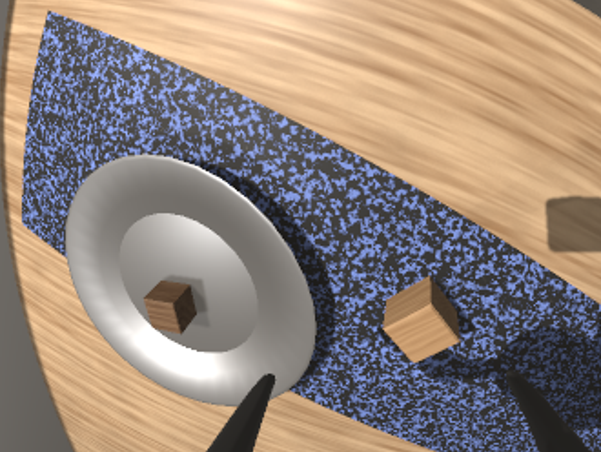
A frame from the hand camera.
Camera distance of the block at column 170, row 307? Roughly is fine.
27 cm
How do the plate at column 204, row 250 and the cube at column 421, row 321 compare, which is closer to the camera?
the cube
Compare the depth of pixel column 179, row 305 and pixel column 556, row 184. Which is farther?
pixel column 179, row 305
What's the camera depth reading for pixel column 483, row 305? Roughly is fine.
24 cm
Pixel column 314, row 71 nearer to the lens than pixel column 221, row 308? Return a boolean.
true
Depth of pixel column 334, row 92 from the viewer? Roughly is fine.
21 cm
